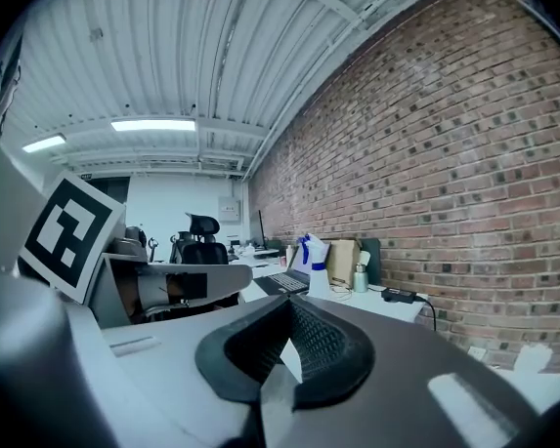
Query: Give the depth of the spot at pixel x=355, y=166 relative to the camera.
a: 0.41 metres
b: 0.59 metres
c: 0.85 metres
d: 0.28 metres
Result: c: 0.85 metres
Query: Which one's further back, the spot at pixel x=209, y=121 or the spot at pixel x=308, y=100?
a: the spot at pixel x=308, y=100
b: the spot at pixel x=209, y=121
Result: b: the spot at pixel x=209, y=121
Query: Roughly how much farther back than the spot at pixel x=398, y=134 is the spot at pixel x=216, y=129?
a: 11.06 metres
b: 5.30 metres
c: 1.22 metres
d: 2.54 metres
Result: c: 1.22 metres
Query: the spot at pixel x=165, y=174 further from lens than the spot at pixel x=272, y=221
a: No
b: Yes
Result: b: Yes
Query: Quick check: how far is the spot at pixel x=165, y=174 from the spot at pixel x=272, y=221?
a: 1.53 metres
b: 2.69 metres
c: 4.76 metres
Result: b: 2.69 metres
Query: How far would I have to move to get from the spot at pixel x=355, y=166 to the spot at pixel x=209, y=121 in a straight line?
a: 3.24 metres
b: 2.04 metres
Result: b: 2.04 metres
